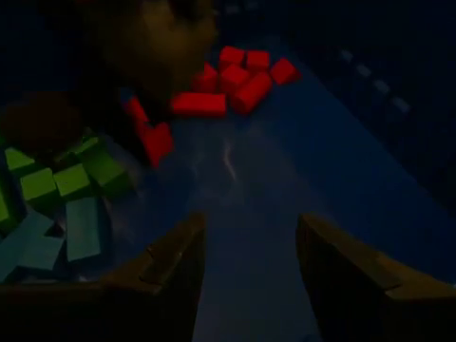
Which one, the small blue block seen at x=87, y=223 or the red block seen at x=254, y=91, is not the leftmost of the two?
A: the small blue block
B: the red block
B
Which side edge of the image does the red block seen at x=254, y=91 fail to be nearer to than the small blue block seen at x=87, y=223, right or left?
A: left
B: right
A
